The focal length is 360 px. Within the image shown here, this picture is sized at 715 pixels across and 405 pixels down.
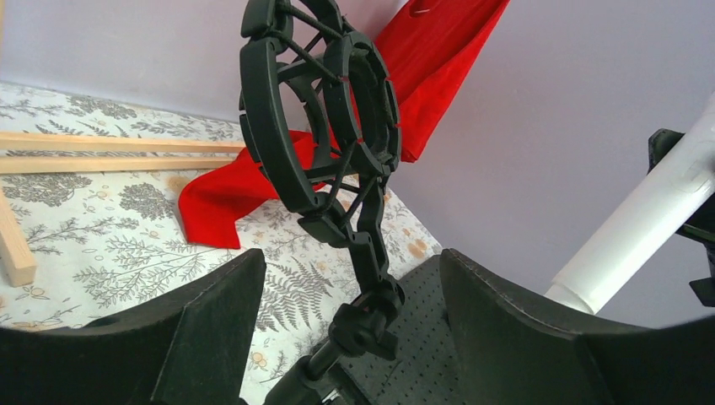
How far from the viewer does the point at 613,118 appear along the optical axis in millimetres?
663

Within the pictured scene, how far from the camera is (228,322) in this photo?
105mm

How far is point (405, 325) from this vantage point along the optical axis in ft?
1.64

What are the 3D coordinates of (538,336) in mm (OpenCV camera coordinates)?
(35, 25, 70)

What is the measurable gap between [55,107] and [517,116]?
2.570 feet

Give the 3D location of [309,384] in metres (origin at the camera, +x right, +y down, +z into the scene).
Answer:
(-0.025, 0.090, 0.183)

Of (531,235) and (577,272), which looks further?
(531,235)

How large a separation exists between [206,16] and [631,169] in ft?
2.51

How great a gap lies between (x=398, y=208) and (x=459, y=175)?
167mm

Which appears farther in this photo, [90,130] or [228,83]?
[228,83]

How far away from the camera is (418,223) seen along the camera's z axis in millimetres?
812

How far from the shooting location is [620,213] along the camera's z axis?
0.24 metres

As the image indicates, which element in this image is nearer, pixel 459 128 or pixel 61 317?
pixel 61 317

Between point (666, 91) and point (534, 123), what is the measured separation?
212 millimetres

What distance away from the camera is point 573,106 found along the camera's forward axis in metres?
0.70

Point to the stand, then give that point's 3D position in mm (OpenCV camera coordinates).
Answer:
(371, 253), at (5, 20, 152)

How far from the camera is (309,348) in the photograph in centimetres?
39.7

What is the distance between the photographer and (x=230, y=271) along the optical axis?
11.2 cm
